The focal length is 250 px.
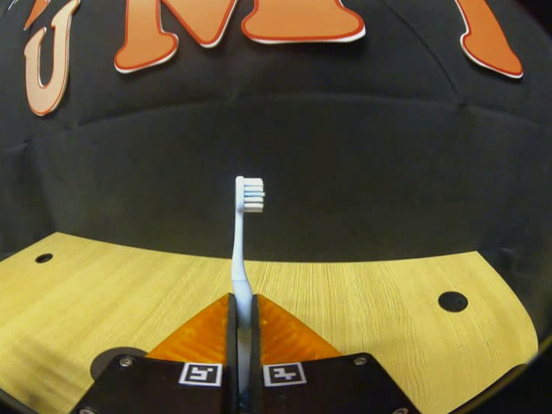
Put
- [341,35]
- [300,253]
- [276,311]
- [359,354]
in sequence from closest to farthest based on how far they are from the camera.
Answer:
1. [359,354]
2. [276,311]
3. [341,35]
4. [300,253]

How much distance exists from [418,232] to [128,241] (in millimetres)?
546

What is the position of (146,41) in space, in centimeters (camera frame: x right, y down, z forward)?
(-18.4, -28.4, 24.6)

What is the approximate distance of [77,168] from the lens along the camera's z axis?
0.37 metres

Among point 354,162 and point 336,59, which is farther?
point 354,162

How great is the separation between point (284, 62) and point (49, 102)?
0.49 metres

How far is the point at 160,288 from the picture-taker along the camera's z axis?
1.087ft

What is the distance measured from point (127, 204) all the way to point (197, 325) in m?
0.38

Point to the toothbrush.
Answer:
[239,246]

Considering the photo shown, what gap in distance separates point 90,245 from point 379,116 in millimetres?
638

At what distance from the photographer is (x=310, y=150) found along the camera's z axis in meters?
0.31

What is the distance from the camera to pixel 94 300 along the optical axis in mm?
281

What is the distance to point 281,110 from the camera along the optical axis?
0.29m

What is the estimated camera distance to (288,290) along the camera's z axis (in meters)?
0.33

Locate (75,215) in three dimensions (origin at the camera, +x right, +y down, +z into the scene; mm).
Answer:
(-466, 31, 433)

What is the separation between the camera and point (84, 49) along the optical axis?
258mm

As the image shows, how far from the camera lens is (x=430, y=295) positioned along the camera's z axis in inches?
10.69

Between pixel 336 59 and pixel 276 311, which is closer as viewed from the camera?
pixel 276 311
